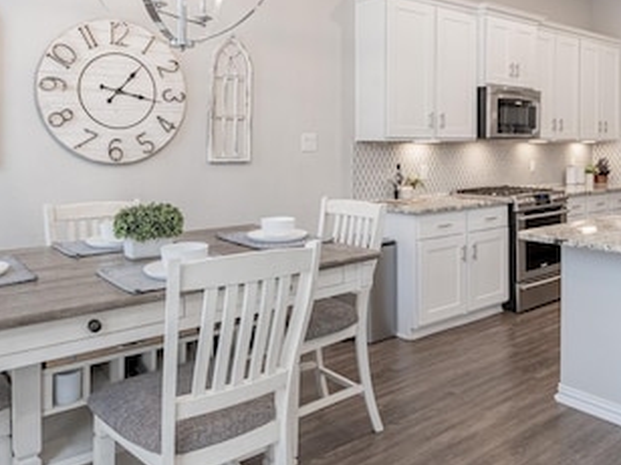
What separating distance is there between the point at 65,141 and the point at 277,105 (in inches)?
52.2

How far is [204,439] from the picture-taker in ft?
5.73

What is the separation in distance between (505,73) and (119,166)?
10.2 feet

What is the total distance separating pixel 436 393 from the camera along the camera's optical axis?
3.23 m

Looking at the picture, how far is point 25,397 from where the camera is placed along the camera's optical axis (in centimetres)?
188

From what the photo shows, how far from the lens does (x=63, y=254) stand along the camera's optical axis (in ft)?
8.20

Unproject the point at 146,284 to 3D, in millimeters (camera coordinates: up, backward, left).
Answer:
(-152, -1924, 489)

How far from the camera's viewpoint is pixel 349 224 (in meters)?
3.05

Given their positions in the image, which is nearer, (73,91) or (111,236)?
(111,236)

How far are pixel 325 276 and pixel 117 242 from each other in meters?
0.88

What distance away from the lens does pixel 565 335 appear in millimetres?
3007

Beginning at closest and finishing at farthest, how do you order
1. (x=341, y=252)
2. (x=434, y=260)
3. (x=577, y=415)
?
(x=341, y=252) < (x=577, y=415) < (x=434, y=260)

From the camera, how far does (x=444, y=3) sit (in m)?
4.35

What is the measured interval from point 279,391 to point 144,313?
0.46 meters

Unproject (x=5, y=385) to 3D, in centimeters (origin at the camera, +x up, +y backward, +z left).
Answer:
(-46, -201, 92)

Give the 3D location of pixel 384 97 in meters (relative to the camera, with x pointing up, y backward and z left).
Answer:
(0.94, -4.12, -0.52)

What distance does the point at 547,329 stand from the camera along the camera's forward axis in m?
4.21

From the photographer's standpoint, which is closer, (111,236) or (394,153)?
(111,236)

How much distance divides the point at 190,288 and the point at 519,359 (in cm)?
269

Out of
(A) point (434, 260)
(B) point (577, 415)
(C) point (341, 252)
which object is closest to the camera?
(C) point (341, 252)

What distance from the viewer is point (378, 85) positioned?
4124mm

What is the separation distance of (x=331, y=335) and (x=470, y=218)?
6.71 feet
